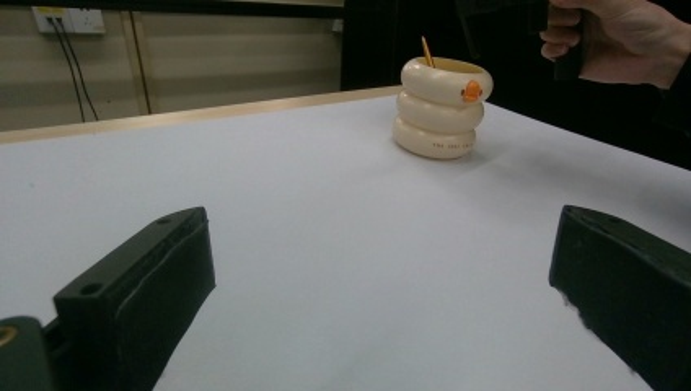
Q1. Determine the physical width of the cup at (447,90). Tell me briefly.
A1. Around 9.2 cm, I'd say.

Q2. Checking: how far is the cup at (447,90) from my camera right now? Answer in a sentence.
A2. The depth is 36.1 cm.

